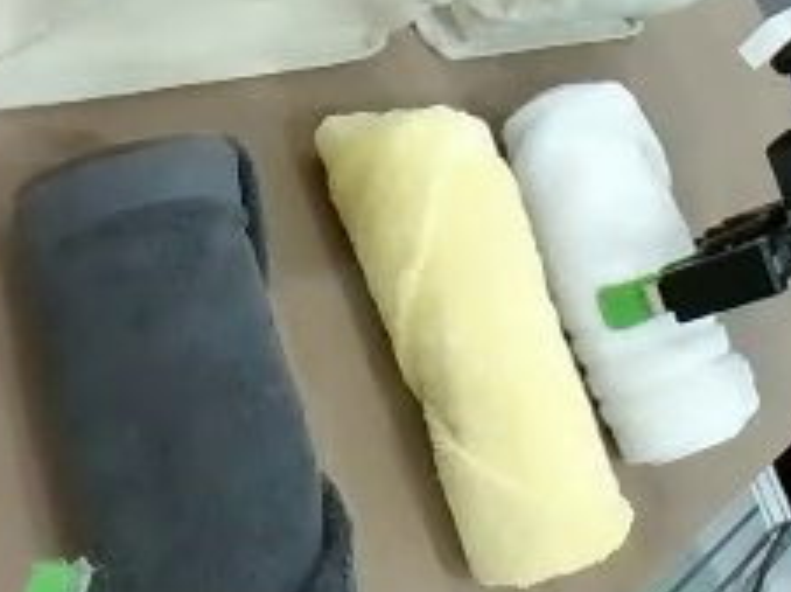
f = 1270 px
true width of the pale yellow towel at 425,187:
6.9 centimetres.
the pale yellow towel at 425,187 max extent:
21.2 centimetres.
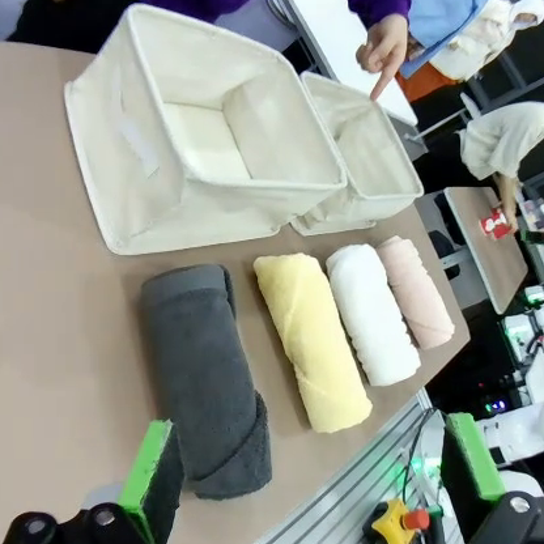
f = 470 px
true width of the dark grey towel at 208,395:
8.3 centimetres.
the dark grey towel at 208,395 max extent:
20.0 centimetres.
